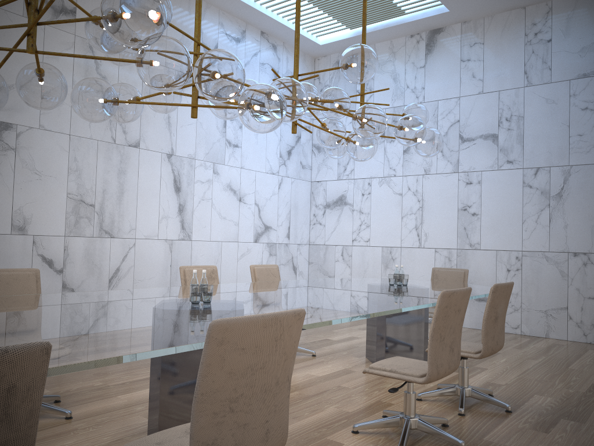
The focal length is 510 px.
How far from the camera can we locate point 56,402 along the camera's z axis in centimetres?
385

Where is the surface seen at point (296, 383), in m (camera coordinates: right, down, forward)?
(0.00, 1.43, 4.60)

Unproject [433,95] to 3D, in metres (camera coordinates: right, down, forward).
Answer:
(2.33, -2.17, 8.76)

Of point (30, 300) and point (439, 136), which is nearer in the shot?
point (30, 300)

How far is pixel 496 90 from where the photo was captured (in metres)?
8.11

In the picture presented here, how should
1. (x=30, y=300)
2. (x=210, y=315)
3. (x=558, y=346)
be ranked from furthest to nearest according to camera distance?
(x=558, y=346), (x=30, y=300), (x=210, y=315)

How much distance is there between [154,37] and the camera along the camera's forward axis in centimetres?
229

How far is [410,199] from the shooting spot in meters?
8.92

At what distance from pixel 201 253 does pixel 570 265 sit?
543 cm

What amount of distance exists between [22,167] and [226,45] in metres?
3.95

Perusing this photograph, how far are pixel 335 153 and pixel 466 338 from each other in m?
3.52

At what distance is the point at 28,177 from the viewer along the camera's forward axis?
234 inches

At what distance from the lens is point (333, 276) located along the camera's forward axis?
9.81m

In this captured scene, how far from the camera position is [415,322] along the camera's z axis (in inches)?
211

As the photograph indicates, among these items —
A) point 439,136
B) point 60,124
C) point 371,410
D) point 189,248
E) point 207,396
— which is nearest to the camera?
point 207,396

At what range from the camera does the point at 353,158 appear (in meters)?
4.42

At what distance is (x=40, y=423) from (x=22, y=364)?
2709 millimetres

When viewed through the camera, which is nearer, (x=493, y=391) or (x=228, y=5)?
(x=493, y=391)

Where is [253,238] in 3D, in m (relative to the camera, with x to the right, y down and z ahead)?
(-0.75, 0.27, 8.95)

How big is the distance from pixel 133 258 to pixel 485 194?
541 centimetres

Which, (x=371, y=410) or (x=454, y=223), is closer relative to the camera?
(x=371, y=410)

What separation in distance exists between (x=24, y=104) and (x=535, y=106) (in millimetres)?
6972

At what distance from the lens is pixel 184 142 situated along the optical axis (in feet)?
25.4
